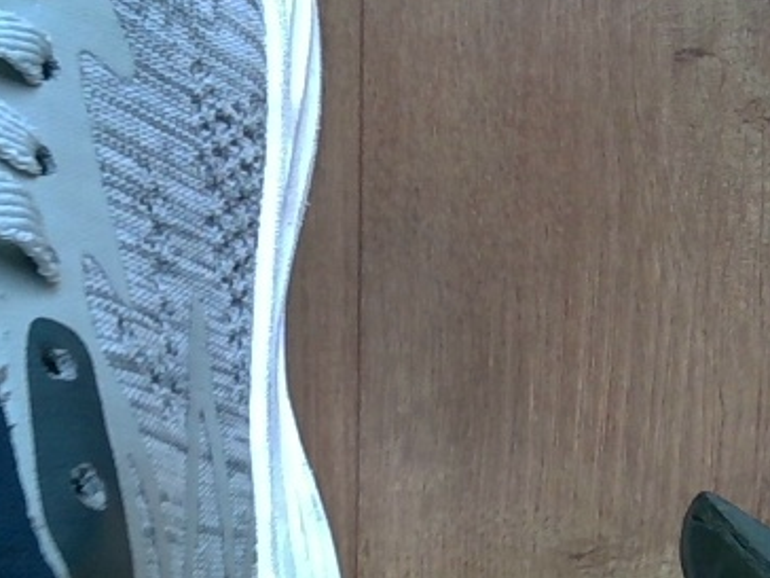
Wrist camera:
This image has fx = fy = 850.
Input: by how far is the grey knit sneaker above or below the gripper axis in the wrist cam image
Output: up 4.4 cm
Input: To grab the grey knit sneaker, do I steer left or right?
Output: left
